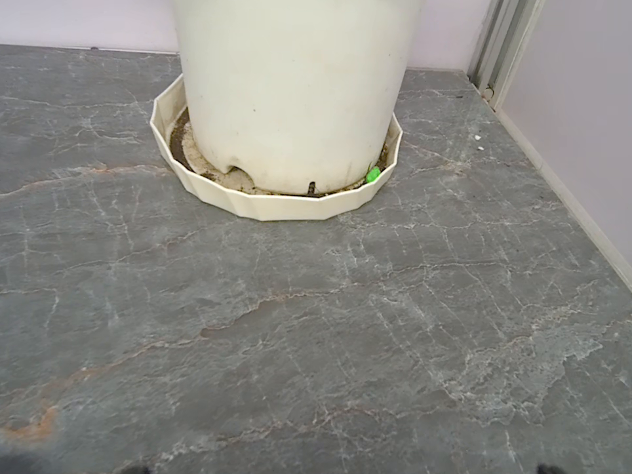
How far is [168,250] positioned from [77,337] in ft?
0.20

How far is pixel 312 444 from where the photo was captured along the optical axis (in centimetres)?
17.7

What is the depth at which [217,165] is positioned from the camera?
275mm

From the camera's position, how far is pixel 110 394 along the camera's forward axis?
184mm

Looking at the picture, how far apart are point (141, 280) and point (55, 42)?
11.89 inches

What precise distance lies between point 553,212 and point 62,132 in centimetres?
33.8

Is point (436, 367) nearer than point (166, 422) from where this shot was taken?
No

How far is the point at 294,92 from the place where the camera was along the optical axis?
225 millimetres

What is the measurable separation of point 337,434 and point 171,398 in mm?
71

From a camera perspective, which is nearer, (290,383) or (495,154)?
(290,383)

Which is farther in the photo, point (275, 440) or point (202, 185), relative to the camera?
point (202, 185)

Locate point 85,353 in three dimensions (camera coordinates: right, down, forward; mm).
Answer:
(-99, 47, 195)

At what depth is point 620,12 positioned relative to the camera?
32.4 centimetres

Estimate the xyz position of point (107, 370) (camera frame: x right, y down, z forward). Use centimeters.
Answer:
(-8.8, 5.3, 19.1)

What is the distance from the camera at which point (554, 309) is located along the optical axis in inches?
9.58

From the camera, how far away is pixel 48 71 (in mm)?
350

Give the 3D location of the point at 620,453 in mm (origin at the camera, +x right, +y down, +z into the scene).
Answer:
(136, 90, 188)

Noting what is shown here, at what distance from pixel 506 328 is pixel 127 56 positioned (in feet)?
1.16

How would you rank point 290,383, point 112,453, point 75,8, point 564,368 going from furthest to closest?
point 75,8, point 564,368, point 290,383, point 112,453

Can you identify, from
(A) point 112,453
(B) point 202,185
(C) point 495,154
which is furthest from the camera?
(C) point 495,154

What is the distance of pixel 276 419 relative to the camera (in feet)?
0.60

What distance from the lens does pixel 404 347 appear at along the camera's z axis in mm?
214

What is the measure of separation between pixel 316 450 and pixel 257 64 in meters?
0.17
